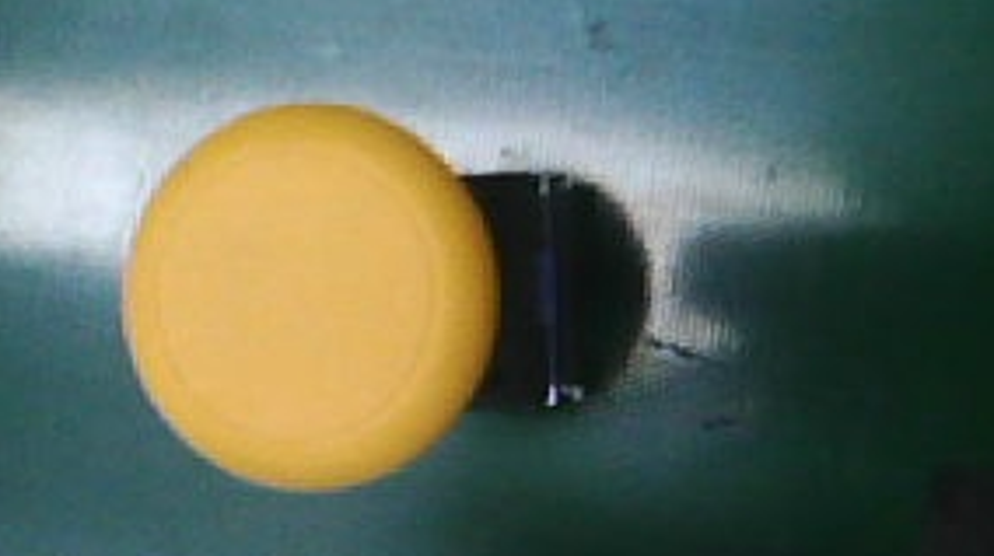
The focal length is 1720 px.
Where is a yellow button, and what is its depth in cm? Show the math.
Location: (309, 274)
Edge pixels: (313, 106), (313, 487)
Apparent size = 487 - 106 = 381 px
Physical size ≈ 3.0 cm
Distance from the camera = focal length · physical size / apparent size = 1720 · 3.0 / 381 = 13.5 cm
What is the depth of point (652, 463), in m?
0.23
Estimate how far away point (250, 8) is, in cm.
24.4
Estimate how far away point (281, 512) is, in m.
0.24
